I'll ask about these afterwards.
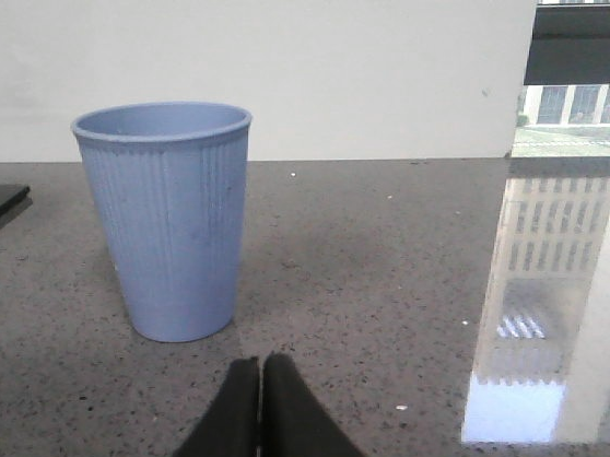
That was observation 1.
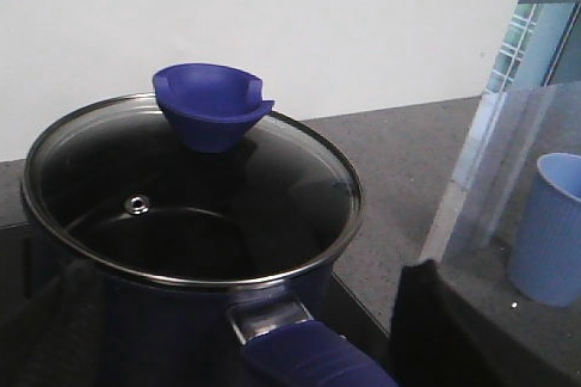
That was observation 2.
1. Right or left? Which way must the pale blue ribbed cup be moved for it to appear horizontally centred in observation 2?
left
